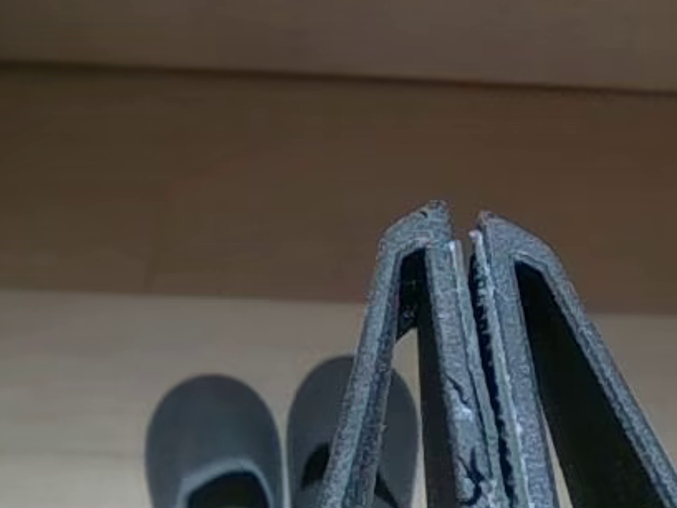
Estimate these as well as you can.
Of point (262,381) and point (598,158), which is a longer way from the camera?
Answer:
point (598,158)
Is point (176,397) nearer to the point the photo was taken from than point (654,263)? Write 1 for yes and 0 for no.
Answer:
1
Can you tell how far point (235,207) is from the camera in centimeters?
Answer:
113.4 cm
depth from camera for point (353,33)
Give it in centimeters.
Answer:
127.6 cm
I'd like the distance from the camera to point (45,186). Give it in centimeters.
Answer:
115.3 cm
